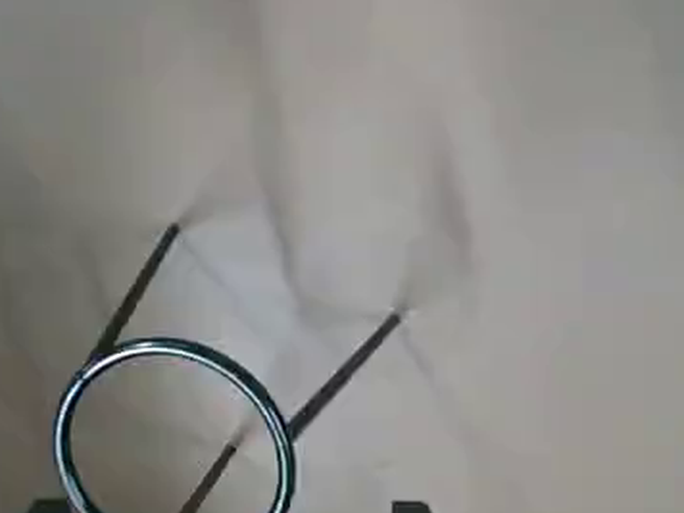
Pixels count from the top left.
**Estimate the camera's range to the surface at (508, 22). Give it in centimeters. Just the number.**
31.6

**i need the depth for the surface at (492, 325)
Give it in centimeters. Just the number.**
34.6

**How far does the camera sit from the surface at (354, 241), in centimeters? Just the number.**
34.5

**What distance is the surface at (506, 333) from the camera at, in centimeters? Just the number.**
34.7

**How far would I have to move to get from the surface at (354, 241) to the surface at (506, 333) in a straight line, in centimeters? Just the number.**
8.1

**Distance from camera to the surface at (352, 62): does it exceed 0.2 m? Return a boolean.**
True

